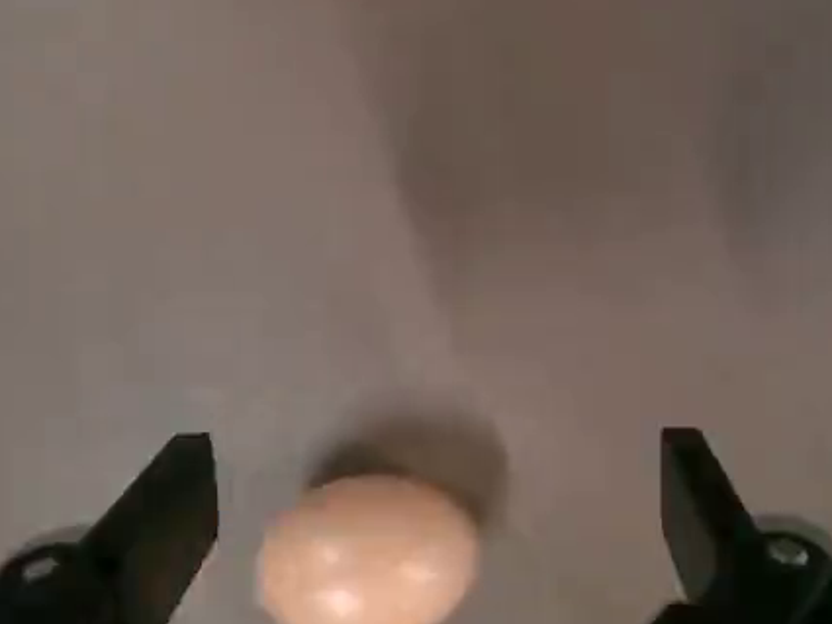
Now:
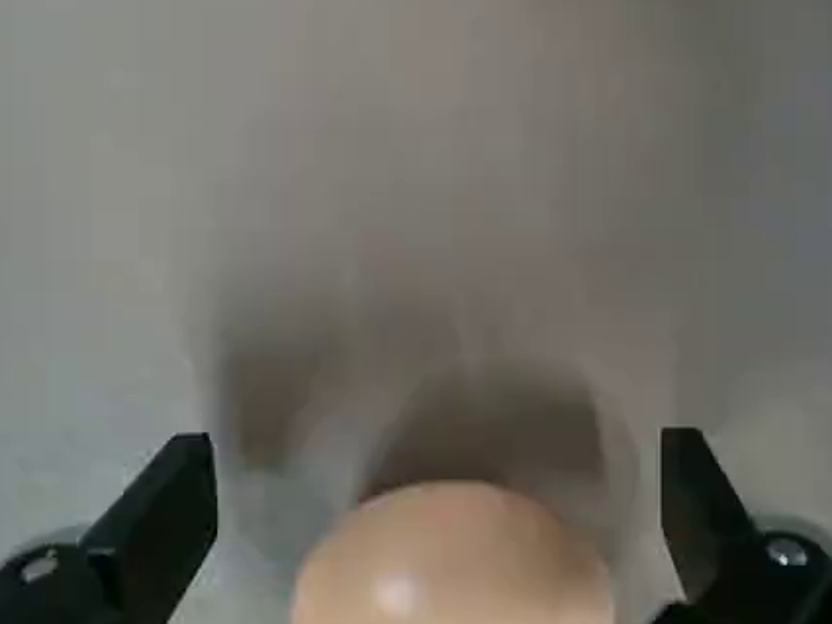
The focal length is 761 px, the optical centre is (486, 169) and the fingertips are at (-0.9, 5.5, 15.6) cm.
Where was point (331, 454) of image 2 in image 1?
[285, 450]
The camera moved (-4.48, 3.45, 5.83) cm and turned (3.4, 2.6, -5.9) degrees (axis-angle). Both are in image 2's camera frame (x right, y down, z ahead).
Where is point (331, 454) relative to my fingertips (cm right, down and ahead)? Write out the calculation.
Same point in image 1: (285, 450)
Lens distortion: small
Corrected for the turn = (285, 450) rotated by (-3.4, -2.6, 5.9) degrees = (211, 482)
Disparity in x = 211 − 331 = -120 px
Pixels from centre = 211 − 486 = -275 px
Depth = (focal length × move right − pixels from centre × move ahead) ÷ disparity = (761 × (-4.48) − (-275) × 5.83) ÷ (-120) = (-3409.28 − (-1603.25)) ÷ (-120) = -1806.03 ÷ (-120) = 15.1 cm
Right of the camera = (x − centre x) × depth ÷ focal length = (331 − 486) × 15.1 ÷ 761 = -3.1 cm
Down from the camera = (y − centre y) × depth ÷ focal length = (454 − 169) × 15.1 ÷ 761 = 5.7 cm
From the fingertips = (right, down, depth) − fingertips = (-3.1, 5.7, 15.1) − (-0.9, 5.5, 15.6) = (-2.2, 0.2, -0.5) cm
Between the fingers? maybe
